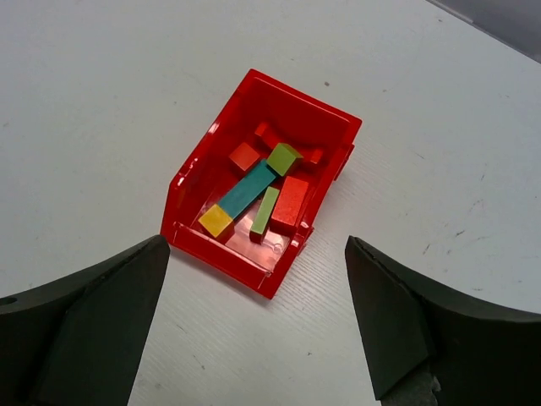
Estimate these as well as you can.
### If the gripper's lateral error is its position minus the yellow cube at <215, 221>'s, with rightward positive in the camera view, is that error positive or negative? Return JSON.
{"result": "positive"}

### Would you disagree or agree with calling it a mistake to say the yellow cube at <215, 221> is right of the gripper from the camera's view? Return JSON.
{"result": "agree"}

